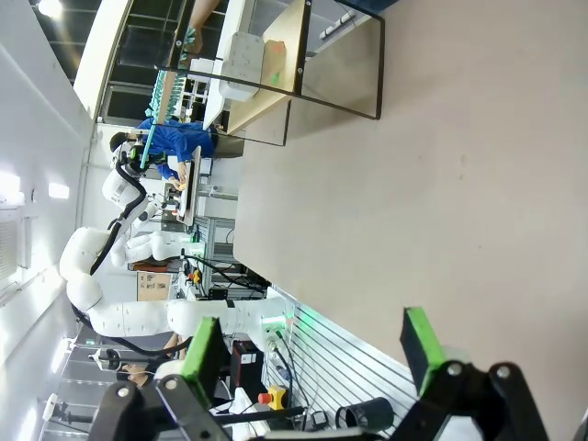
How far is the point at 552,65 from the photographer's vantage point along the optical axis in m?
0.243

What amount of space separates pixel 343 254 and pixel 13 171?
10.784 ft

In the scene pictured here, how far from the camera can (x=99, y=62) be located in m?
4.237

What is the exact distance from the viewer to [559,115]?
243mm

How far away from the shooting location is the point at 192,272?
2520 millimetres

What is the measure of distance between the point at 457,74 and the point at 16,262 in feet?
12.050

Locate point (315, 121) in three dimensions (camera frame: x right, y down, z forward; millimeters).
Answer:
(48, -242, 730)

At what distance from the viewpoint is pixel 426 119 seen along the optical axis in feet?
1.391

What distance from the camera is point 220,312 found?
3.307 ft

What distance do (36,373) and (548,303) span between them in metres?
4.386

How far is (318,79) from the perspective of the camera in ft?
2.393

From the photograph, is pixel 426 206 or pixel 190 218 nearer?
pixel 426 206

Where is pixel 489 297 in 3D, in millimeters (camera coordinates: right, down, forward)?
(216, 78, 318)

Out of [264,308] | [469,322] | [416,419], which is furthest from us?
[264,308]

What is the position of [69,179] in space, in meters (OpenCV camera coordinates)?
(-3.417, -0.720, 4.156)

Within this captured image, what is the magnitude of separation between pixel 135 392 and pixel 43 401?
444.0 centimetres

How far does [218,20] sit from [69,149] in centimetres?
296.6

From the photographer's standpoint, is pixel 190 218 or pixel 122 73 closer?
pixel 190 218

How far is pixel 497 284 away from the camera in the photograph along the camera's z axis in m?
0.311

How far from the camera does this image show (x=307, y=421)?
853 mm

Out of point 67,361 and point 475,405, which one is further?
point 67,361

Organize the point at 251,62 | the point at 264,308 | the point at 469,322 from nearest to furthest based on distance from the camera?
the point at 469,322 < the point at 251,62 < the point at 264,308

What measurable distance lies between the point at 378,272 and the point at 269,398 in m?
0.756
